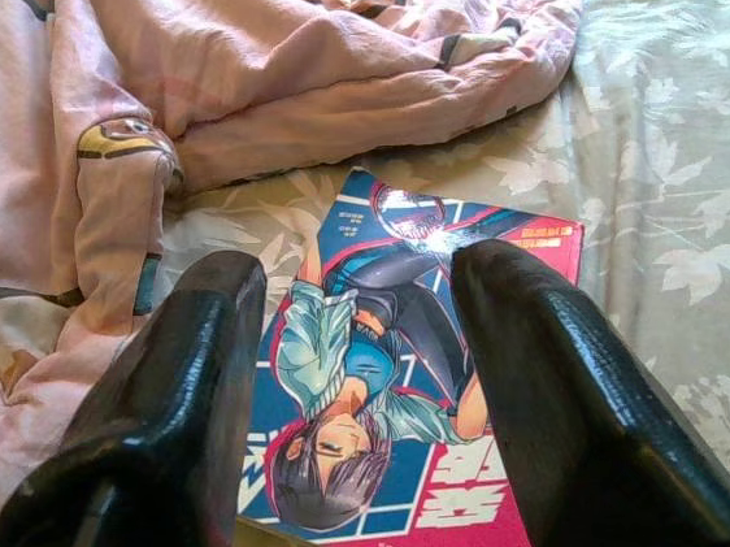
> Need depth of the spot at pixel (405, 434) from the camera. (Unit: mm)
Approx. 231 millimetres.
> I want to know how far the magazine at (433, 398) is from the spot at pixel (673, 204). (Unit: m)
Approx. 0.203 metres.
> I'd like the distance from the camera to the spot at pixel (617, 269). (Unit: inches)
Approx. 11.4 inches.
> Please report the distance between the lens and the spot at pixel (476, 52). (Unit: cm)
Approx. 35.4 centimetres.
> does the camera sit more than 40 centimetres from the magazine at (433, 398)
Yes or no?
No.
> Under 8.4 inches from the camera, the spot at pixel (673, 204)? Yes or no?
No.
